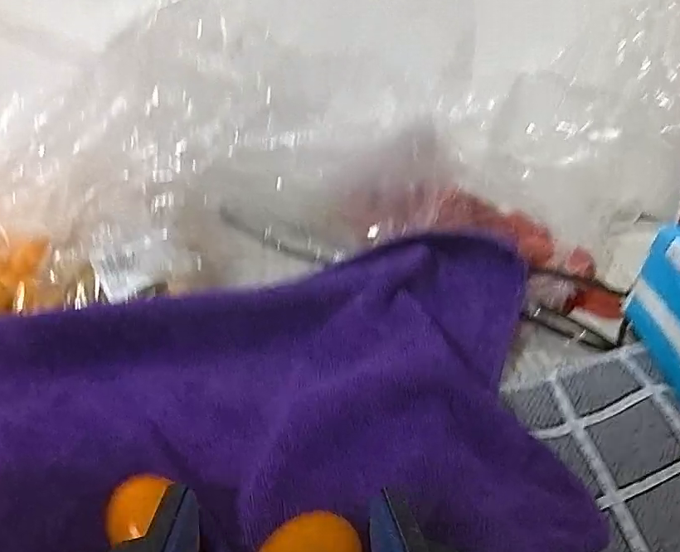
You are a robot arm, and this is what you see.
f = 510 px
Check whether the distance from the camera to the surface at [568, 340] is below 160 mm. Return a boolean.
False
If I'm looking through this camera, how far away is the surface at [406, 34] (millimeters)?
Roughly 201 mm
Distance of the surface at [54, 102] from the lens (millimeters)?
Roughly 278 mm
Now determine: the surface at [405, 129] or the surface at [612, 75], which is farther from the camera?
The surface at [612, 75]
What's the spatial distance between the surface at [433, 474] and the surface at [405, 129] (millimeters)?
Roughly 140 mm
Estimate the distance between the camera and the surface at [433, 474]. Measure in millimeters.
Roughly 148 mm
Give me the depth of the surface at [251, 51]. Measure in millimeters.
Roughly 231 mm
Next, the distance between the surface at [568, 340] and the surface at [406, 34]. Measure in millimeters.
Roughly 159 mm
